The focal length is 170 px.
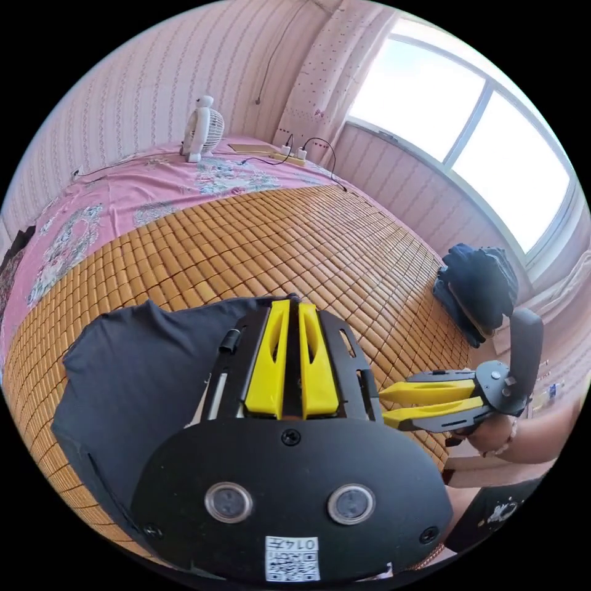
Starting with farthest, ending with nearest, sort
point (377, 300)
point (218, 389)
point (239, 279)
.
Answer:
1. point (377, 300)
2. point (239, 279)
3. point (218, 389)

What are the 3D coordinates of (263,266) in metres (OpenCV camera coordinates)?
(-0.072, -0.075, 0.366)

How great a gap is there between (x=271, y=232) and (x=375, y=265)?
1.073 feet

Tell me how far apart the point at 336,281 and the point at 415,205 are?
1337 millimetres

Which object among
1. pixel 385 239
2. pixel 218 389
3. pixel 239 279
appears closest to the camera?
pixel 218 389

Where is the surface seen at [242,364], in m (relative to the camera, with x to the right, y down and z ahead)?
(-0.025, 0.029, 0.075)

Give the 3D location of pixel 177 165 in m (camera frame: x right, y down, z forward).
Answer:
(-0.543, -0.617, 0.525)

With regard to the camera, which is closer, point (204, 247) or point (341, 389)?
point (341, 389)

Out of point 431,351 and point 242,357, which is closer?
point 242,357

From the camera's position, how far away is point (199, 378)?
0.22m

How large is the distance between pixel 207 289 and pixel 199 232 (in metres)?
0.17

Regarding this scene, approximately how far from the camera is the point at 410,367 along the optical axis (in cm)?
34.2

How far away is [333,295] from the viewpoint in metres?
0.39

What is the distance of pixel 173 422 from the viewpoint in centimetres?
17.5

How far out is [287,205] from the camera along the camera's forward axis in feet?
1.77

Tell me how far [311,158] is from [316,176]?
674mm

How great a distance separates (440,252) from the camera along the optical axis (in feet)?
3.73

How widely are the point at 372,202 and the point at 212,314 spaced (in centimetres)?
102.1

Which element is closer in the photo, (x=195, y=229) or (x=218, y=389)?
(x=218, y=389)

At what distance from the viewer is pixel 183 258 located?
1.034 feet

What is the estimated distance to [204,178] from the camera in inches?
20.14

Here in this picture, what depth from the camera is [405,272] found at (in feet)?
1.80

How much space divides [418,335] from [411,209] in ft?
4.21
